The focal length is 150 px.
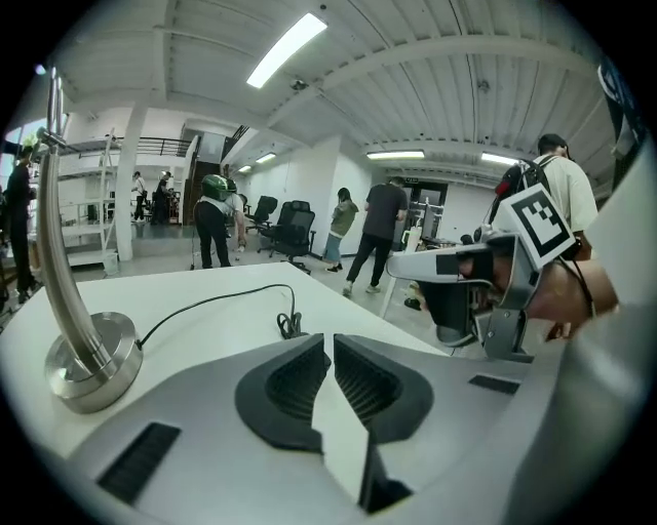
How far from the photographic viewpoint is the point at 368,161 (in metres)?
3.427

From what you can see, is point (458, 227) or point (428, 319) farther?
point (458, 227)

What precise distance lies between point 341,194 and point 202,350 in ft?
8.211

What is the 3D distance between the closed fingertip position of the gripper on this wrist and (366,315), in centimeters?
22.9

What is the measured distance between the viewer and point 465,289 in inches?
5.35

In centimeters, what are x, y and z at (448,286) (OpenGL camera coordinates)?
(13.0, -2.8, -14.6)

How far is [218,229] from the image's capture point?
150.7 cm

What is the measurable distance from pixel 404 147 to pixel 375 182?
1.448 metres

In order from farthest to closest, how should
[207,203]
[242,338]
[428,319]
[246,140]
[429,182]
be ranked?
[429,182]
[246,140]
[428,319]
[207,203]
[242,338]

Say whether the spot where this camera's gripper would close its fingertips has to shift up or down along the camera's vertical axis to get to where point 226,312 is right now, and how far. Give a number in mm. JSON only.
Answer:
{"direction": "down", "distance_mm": 38}

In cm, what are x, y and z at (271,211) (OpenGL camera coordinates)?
(-156.7, 132.8, -390.9)

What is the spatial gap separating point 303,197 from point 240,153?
263.8 centimetres

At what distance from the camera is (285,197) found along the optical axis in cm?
393.5

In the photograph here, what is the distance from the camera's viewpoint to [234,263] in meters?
2.290

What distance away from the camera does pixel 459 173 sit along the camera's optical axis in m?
2.807

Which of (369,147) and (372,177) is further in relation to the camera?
(372,177)

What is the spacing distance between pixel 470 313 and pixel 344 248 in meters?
3.742

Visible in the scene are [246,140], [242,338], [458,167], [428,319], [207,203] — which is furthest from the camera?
[246,140]

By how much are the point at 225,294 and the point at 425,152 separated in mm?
3752

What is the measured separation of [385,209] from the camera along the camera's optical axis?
1.758 meters

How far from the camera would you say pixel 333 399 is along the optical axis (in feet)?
0.457

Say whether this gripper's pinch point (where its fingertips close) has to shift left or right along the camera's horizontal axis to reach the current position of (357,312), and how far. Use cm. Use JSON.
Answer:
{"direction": "right", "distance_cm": 5.2}

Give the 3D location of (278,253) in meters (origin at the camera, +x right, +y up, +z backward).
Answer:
(-1.056, 0.151, -3.098)

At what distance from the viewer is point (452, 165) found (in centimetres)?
247.3

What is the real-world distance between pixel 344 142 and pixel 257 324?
11.962 ft

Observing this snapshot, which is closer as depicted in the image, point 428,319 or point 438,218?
point 428,319

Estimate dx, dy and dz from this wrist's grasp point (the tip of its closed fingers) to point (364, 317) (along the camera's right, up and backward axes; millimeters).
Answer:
(65, -65, -201)
